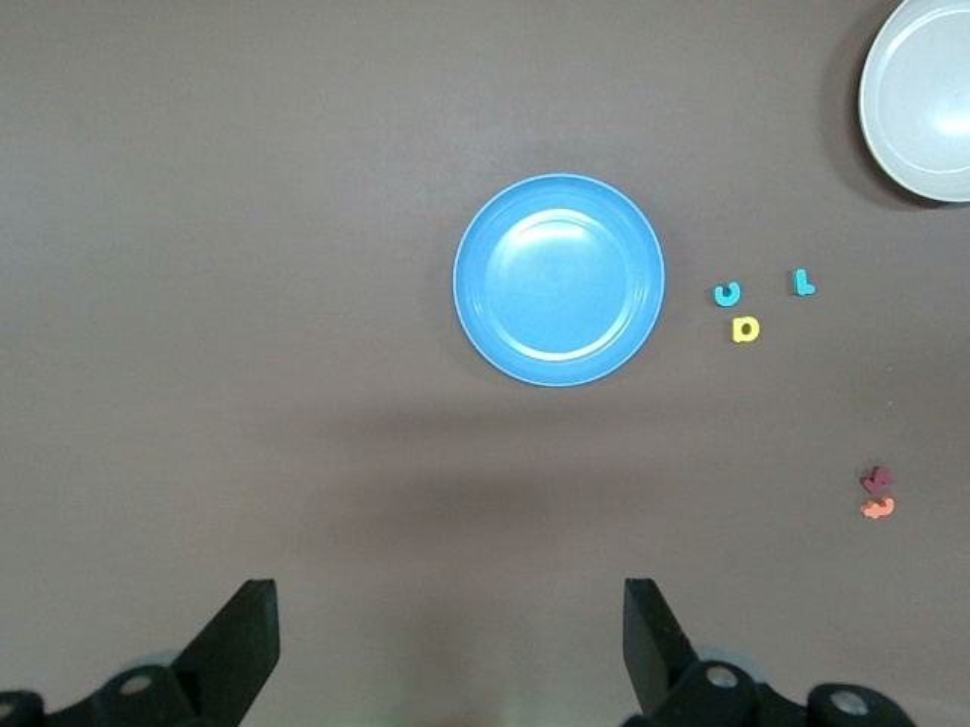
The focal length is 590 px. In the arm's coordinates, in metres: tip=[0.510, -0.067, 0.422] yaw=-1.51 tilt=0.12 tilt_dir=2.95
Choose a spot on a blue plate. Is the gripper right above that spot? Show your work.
Blue plate: at (560, 279)
Spot straight below the gripper: (491, 349)
Offset right in the picture ≈ 0.067 m
Offset up in the picture ≈ 0.064 m
Picture right, in the arm's axes = (cos(yaw), sin(yaw)) = (cos(-1.51), sin(-1.51)) = (0.061, -0.998)
Picture up, in the arm's axes = (-sin(yaw), cos(yaw)) = (0.998, 0.061)
Move = offset right × picture right + offset up × picture up = 0.067 × (0.061, -0.998) + 0.064 × (0.998, 0.061) = (0.068, -0.063) m
Target = tip + move = (0.510, -0.067) + (0.068, -0.063) = (0.578, -0.130) m
Length of the move = √(0.068² + (-0.063)²) = 0.093 m
Lined up (within 0.02 m)? 0.093 ≥ 0.02, so no
